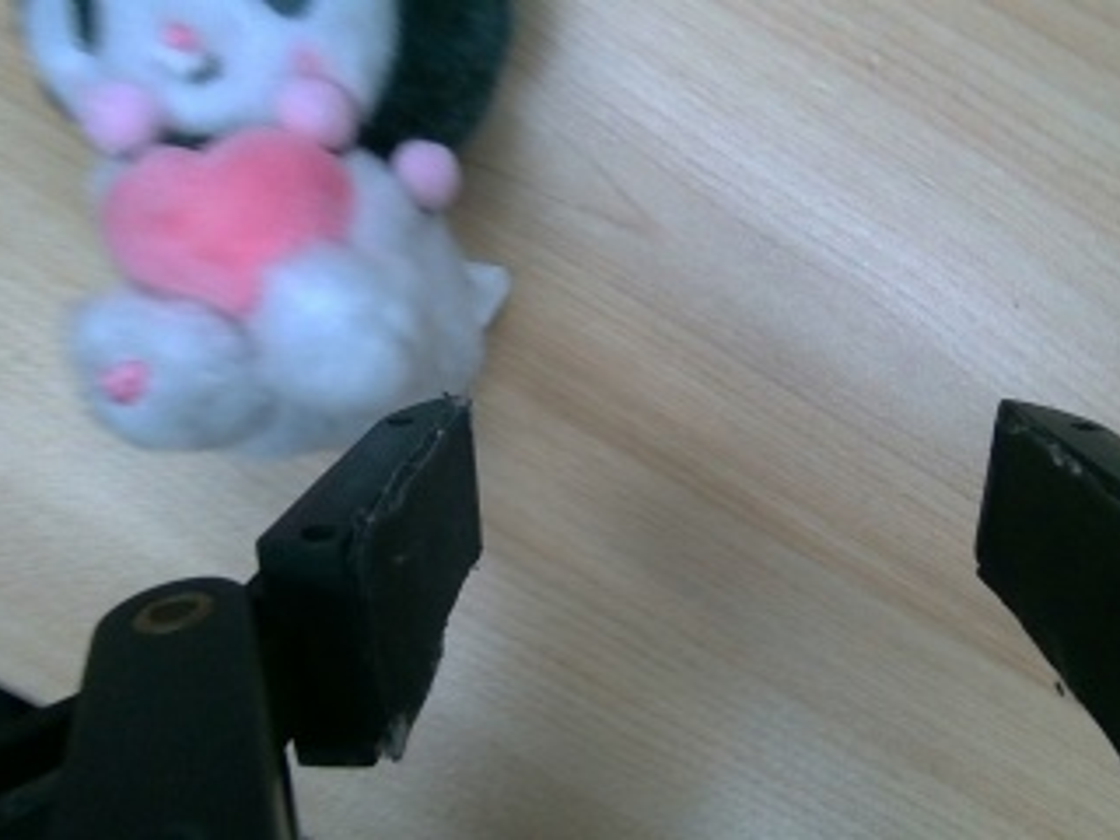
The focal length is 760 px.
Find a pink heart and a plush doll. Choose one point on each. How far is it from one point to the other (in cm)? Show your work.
Pink heart: at (211, 211), depth ≈ 9.6 cm
Plush doll: at (274, 113), depth ≈ 10.2 cm
Offset in the image plane ≈ 1.6 cm
Depth offset = 10.2 - 9.6 = 0.6 cm
Distance = sqrt(offset in the image plane^2 + depth offset^2) = sqrt(1.6^2 + 0.6^2) = 1.7 cm
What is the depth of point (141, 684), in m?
0.054
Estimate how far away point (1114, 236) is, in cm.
16.5
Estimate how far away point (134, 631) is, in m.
0.059
